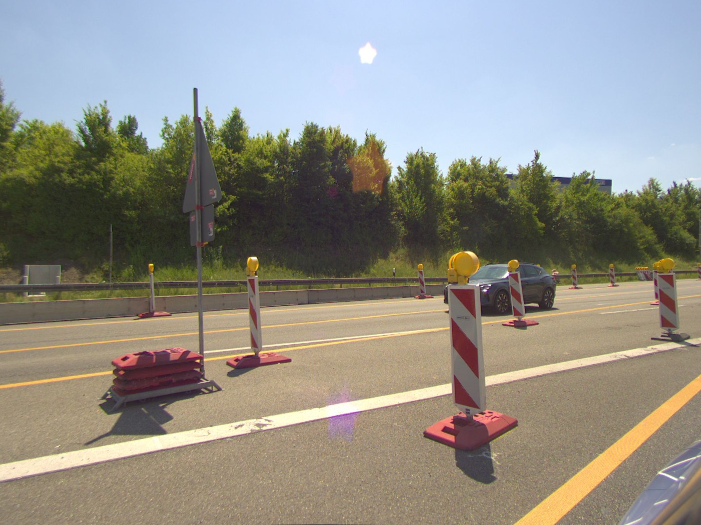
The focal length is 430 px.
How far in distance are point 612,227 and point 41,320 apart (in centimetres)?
5526

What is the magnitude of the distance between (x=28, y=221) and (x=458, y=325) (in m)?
24.0

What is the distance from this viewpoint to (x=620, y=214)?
52058mm

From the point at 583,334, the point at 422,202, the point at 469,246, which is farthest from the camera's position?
the point at 469,246

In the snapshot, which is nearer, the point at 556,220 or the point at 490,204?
the point at 490,204

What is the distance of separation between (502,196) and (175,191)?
29.9 meters

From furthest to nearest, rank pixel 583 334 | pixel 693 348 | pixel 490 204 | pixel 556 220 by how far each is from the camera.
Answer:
pixel 556 220 > pixel 490 204 > pixel 583 334 > pixel 693 348

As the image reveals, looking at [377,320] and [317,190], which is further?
[317,190]

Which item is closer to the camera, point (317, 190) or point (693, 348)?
point (693, 348)

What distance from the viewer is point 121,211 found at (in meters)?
24.6

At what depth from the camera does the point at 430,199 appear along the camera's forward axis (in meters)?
40.1

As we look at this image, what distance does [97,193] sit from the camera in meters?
24.3

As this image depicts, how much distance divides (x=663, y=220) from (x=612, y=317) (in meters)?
60.4

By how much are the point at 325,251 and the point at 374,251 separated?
4372 millimetres

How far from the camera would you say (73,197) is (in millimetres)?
23494

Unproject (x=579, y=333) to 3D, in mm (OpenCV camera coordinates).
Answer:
(4685, 1392, 9253)

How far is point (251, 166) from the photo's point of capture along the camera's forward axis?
30.1 metres

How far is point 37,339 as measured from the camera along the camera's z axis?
844 cm

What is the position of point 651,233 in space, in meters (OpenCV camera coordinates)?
(37.01, -3.41, 56.05)

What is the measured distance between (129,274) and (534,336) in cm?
1990

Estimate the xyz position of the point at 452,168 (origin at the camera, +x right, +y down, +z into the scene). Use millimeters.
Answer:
(10541, -9426, 45995)

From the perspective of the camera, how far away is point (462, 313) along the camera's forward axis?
42.0ft

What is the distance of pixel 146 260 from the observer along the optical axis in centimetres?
2431
